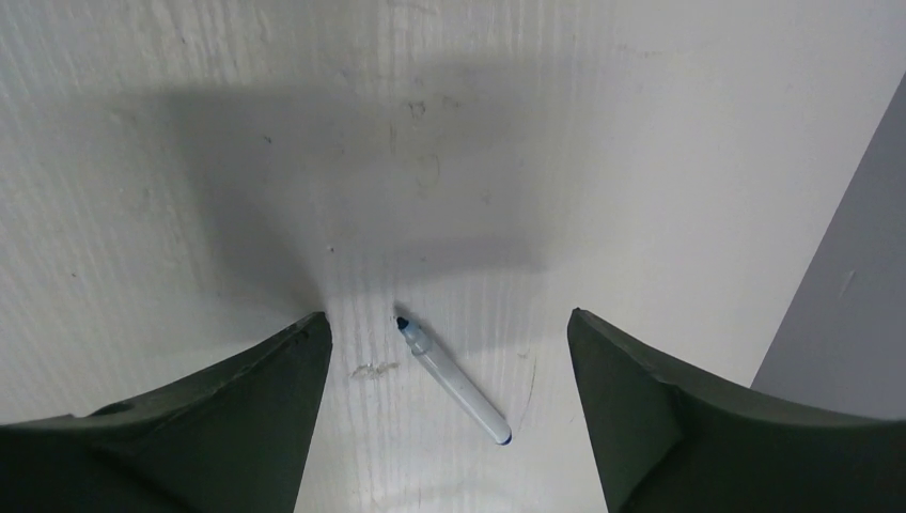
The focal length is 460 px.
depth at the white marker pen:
17.1 cm.
